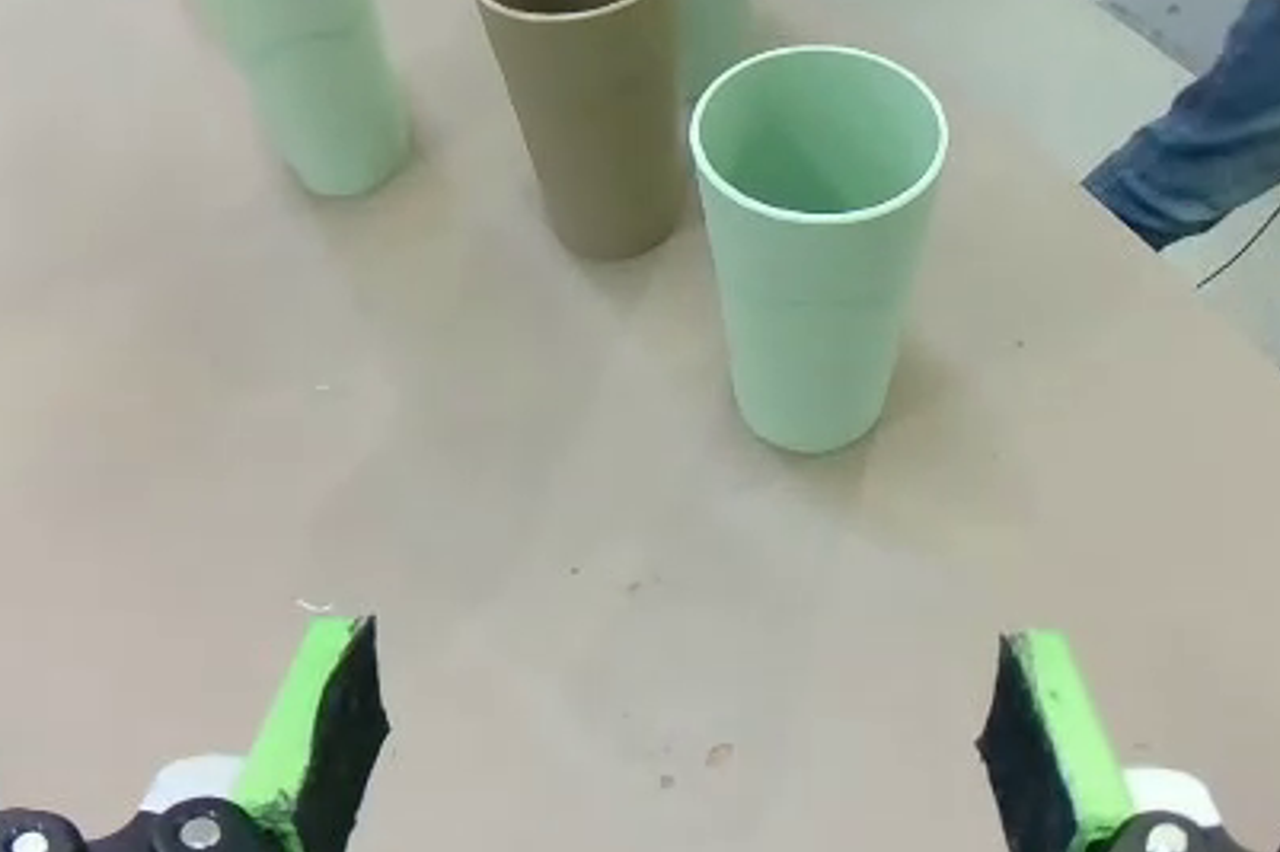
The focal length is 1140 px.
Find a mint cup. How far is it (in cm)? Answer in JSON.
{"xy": [818, 145], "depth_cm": 43.3}
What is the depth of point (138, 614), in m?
0.472
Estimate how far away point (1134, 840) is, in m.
0.086
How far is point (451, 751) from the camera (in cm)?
42.0
